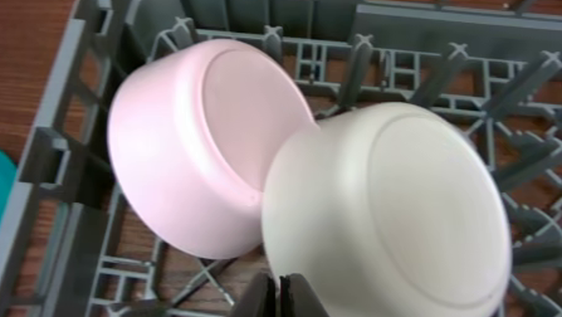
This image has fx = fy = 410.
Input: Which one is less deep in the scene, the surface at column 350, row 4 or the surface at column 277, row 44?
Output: The surface at column 277, row 44
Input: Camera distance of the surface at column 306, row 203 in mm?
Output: 158 mm
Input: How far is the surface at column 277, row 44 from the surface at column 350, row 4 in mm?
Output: 76 mm
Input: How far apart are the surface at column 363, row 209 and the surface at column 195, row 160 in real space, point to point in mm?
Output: 70 mm
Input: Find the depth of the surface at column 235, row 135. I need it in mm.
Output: 180 mm
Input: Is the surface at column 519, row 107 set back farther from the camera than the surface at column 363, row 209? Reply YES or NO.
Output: YES
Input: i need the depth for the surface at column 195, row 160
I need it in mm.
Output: 168 mm
